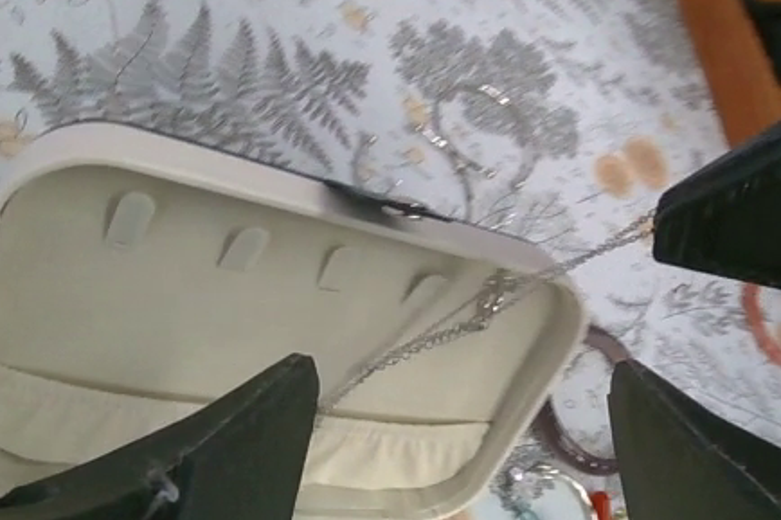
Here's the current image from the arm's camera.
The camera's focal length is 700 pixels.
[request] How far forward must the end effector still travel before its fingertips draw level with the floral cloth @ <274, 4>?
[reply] roughly 23.9 centimetres
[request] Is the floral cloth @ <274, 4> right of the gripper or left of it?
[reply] left
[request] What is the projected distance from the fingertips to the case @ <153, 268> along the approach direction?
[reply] roughly 3.4 centimetres
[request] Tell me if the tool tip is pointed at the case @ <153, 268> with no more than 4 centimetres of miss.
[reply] no
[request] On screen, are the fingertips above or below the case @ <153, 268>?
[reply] below
